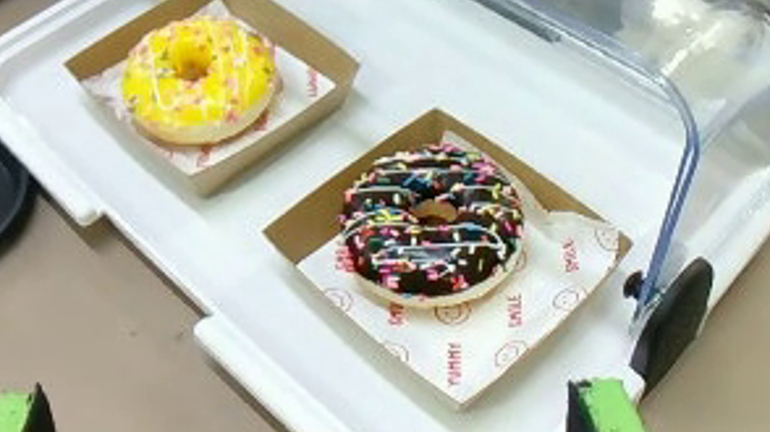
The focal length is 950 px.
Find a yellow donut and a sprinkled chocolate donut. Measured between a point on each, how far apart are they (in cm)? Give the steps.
Yellow donut: at (202, 82), depth ≈ 55.5 cm
Sprinkled chocolate donut: at (430, 221), depth ≈ 46.9 cm
Gap in the image plane ≈ 14.8 cm
Depth gap = 55.5 − 46.9 = 8.6 cm
Total distance = √(gap in the image plane² + depth gap²) = √(14.8² + 8.6²) = 17.1 cm
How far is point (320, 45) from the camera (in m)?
0.588
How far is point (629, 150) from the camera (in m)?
0.546
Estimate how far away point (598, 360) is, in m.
0.439
